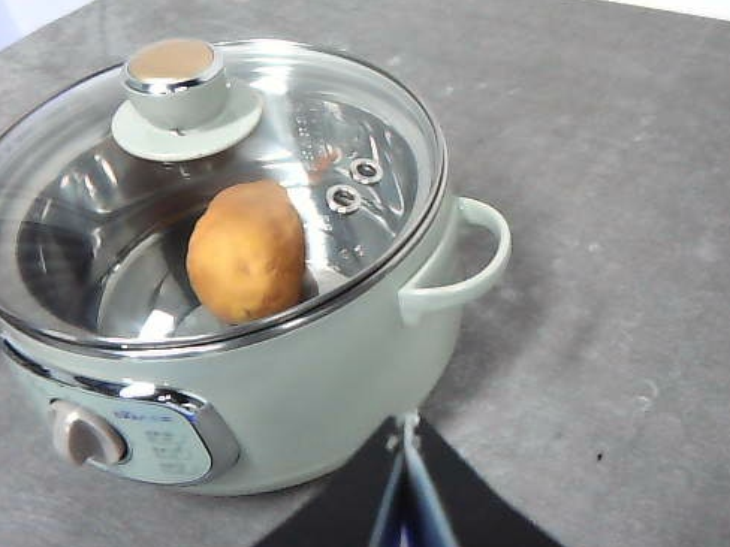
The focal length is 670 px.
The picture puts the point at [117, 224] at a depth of 420 millimeters.
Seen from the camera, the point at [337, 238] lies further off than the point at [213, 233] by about 61 millimeters.
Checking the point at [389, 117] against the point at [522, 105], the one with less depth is the point at [389, 117].
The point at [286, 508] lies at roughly 361 millimeters from the camera.
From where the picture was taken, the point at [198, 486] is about 325 millimeters away.
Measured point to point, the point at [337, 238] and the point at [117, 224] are 132 millimeters apart.
